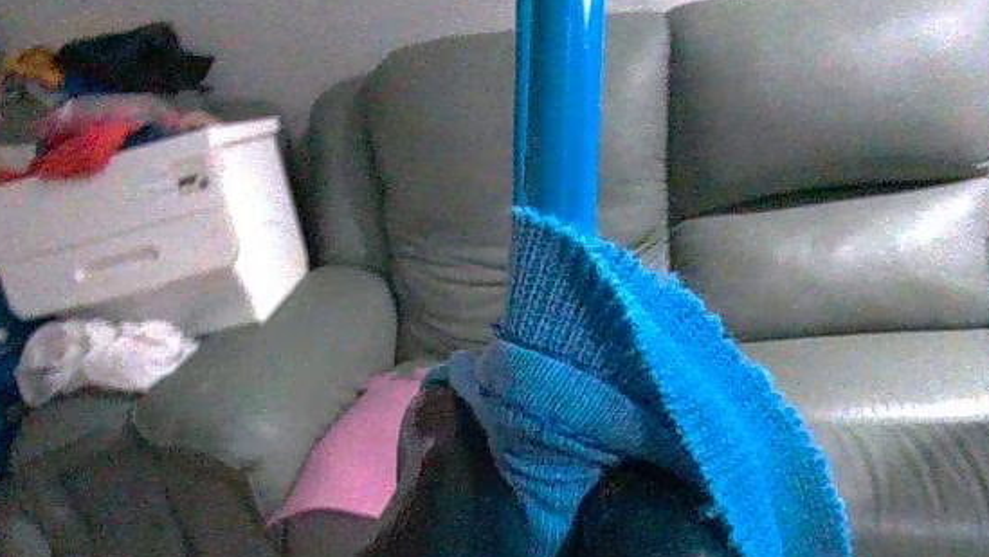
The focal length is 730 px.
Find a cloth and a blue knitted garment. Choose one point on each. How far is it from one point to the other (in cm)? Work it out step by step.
Cloth: pixel (69, 354), depth ≈ 97.9 cm
Blue knitted garment: pixel (609, 366), depth ≈ 6.6 cm
Difference across the image ≈ 55.9 cm
Depth difference = 97.9 - 6.6 = 91.3 cm
Straight-line distance = sqrt(difference across the image^2 + depth difference^2) = sqrt(55.9^2 + 91.3^2) = 107.1 cm
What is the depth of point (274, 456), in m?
0.941
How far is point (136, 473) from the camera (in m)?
0.993
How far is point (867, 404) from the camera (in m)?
0.995
